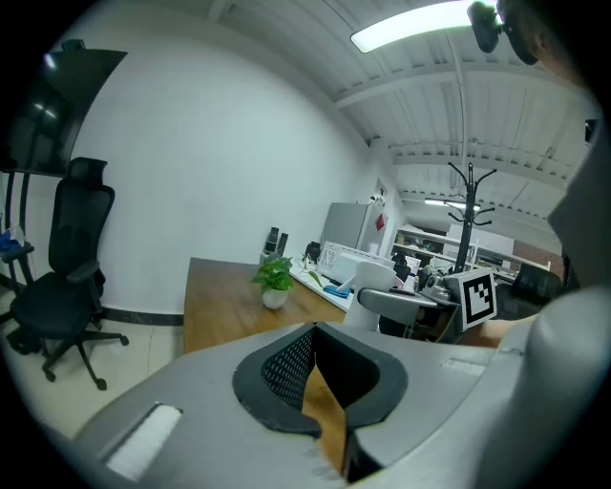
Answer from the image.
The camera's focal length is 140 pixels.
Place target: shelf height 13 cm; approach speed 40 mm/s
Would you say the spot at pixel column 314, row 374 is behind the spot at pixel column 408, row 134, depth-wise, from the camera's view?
no

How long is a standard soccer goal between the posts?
A standard full-size soccer goal is 7.32 metres wide between the posts.

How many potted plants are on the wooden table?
Just one.

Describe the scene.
This is a wide-angle view of an indoor workspace with white walls and a white beamed ceiling. A wooden table holds a leafy plant in a pale pot, with a black office chair and a dark screen to the left. On the right are a black coat stand, cluttered work surfaces and a black-and-white square marker.

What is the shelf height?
13 cm

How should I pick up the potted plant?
Grip it gently around the pot, keep it upright and avoid squeezing the leaves.

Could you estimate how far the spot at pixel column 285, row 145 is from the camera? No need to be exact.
about 112 centimetres

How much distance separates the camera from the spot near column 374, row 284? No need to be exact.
about 18 centimetres

